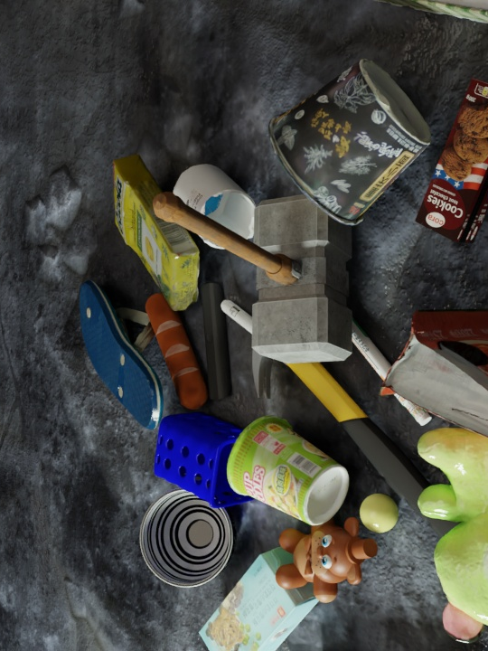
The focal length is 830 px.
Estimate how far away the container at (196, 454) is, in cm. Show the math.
Opposite edges: (157, 431), (242, 431)
Actual size ≈ 10.3 cm
Size in the image = 242 - 157 = 85 px
Depth = focal length × actual size / size in the image = 830 × 10.3 / 85 = 100.6 cm
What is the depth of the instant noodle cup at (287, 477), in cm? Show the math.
Opposite edges: (233, 444), (347, 493)
Actual size ≈ 13.6 cm
Size in the image = √((347 - 233)² + (493 - 444)²) = 124 px
Depth = focal length × actual size / size in the image = 830 × 13.6 / 124 = 91.0 cm
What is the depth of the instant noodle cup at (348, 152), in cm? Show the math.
Opposite edges: (297, 186), (412, 102)
Actual size ≈ 14.0 cm
Size in the image = √((412 - 297)² + (186 - 102)²) = 142 px
Depth = focal length × actual size / size in the image = 830 × 14.0 / 142 = 81.8 cm
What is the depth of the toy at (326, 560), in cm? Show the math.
Opposite edges: (279, 545), (376, 545)
Actual size ≈ 10.5 cm
Size in the image = 376 - 279 = 97 px
Depth = focal length × actual size / size in the image = 830 × 10.5 / 97 = 89.8 cm
